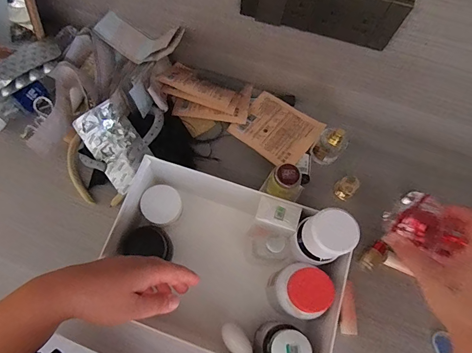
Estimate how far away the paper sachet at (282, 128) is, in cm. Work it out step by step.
Opposite edges: (250, 103), (312, 147)
Physical size ≈ 12.6 cm
Size in pixels = sqrt((312 - 250)^2 + (147 - 103)^2) = 76 px
Focal length ≈ 340 px
Distance = focal length * physical size / size in pixels = 340 * 12.6 / 76 = 56.4 cm
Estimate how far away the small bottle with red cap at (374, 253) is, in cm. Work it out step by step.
Opposite edges: (362, 268), (386, 244)
Physical size ≈ 5.1 cm
Size in pixels = sqrt((386 - 362)^2 + (268 - 244)^2) = 34 px
Distance = focal length * physical size / size in pixels = 340 * 5.1 / 34 = 51.0 cm
